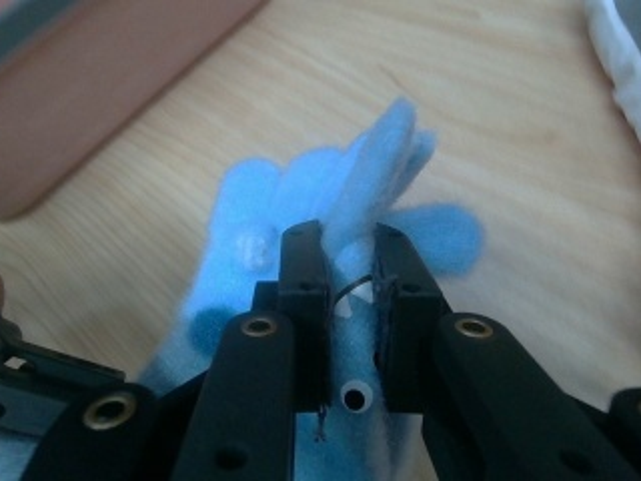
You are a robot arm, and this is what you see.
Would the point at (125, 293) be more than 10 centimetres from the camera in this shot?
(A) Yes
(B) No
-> A
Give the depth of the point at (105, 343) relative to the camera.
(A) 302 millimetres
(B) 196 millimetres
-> B
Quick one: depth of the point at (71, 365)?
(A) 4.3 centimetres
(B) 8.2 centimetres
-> B
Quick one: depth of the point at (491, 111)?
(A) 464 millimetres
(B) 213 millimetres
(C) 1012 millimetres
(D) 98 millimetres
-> B
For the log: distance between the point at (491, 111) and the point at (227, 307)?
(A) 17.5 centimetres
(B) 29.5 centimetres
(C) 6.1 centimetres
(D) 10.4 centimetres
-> A
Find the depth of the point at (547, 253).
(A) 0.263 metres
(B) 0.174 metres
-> B
